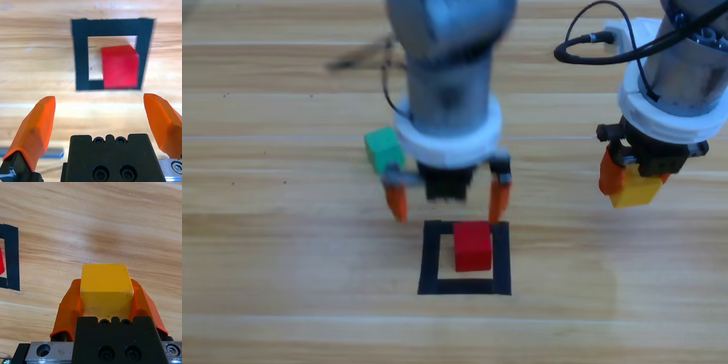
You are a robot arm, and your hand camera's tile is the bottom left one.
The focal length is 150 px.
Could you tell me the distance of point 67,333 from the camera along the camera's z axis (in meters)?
0.093

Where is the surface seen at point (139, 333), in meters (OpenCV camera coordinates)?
(0.025, 0.031, 0.073)

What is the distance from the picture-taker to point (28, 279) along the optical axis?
23.9 centimetres

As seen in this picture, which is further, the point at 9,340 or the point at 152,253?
the point at 9,340

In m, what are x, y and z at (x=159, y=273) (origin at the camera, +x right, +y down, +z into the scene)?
(0.106, 0.000, 0.224)

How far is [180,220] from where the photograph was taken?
191 mm

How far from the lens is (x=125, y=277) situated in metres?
0.128

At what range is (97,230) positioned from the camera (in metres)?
0.203

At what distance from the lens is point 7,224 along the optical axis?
0.205 meters

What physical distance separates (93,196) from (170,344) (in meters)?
0.177

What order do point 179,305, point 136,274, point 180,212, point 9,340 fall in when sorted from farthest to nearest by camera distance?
1. point 9,340
2. point 179,305
3. point 136,274
4. point 180,212

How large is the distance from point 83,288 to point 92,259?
0.104 metres

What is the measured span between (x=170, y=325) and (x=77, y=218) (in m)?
0.248

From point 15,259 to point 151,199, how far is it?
0.673 feet

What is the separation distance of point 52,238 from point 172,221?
0.538 ft

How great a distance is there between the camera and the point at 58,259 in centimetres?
22.3

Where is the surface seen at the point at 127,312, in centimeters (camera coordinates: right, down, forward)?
(3.2, 3.5, 12.8)

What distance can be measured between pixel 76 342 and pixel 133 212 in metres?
0.175

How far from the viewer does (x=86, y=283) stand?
0.410ft

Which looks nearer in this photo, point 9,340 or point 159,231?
point 159,231

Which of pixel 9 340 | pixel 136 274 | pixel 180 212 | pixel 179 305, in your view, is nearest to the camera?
pixel 180 212

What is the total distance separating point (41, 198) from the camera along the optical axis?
19.0cm

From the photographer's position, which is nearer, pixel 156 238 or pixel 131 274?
pixel 156 238
